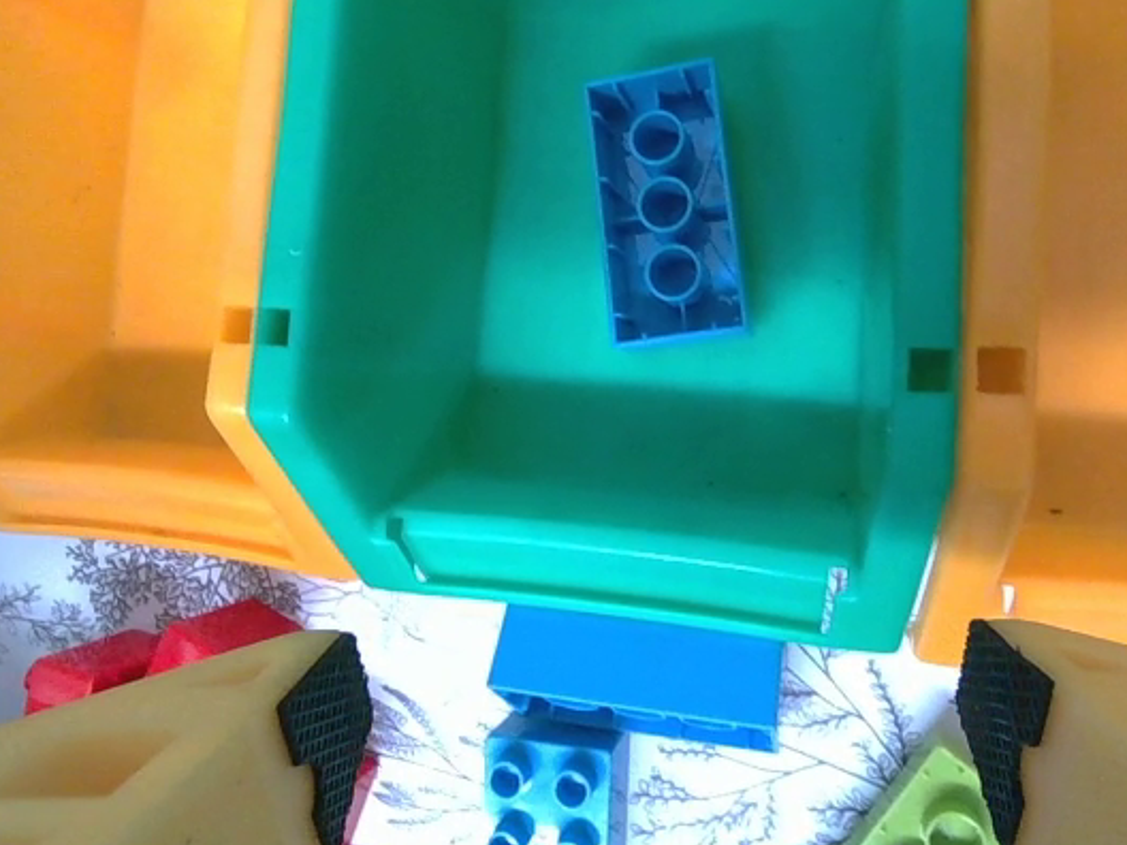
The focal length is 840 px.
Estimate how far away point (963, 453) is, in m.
0.123
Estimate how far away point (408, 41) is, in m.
0.176
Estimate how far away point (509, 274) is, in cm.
22.1
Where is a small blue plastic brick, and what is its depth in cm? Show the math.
Location: (673, 263)
Edge pixels: (648, 73), (681, 336)
Size in pixels = √((681 − 648)² + (336 − 73)²) = 265 px
True size ≈ 6.2 cm
Depth = focal length × true size / size in pixels = 840 × 6.2 / 265 = 19.7 cm
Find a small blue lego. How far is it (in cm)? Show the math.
Location: (553, 775)
Edge pixels: (485, 787), (624, 787)
Size in pixels = 624 − 485 = 139 px
True size ≈ 3.3 cm
Depth = focal length × true size / size in pixels = 840 × 3.3 / 139 = 19.9 cm
